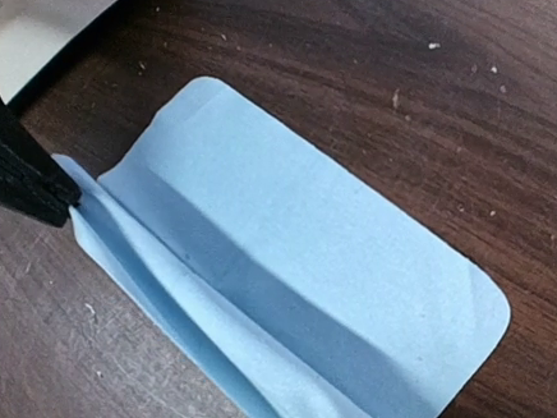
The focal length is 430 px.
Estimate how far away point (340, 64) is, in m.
0.14
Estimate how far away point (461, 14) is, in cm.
13.6
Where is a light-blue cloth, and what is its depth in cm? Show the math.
Pixel: (323, 307)
Endpoints: (190, 358), (344, 169)
Apparent span = √((344 − 190)² + (358 − 169)²) = 244 px
Actual span ≈ 7.3 cm
Distance = focal length × actual span ÷ apparent span = 430 × 7.3 ÷ 244 = 12.9 cm
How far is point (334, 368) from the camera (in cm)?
11.8
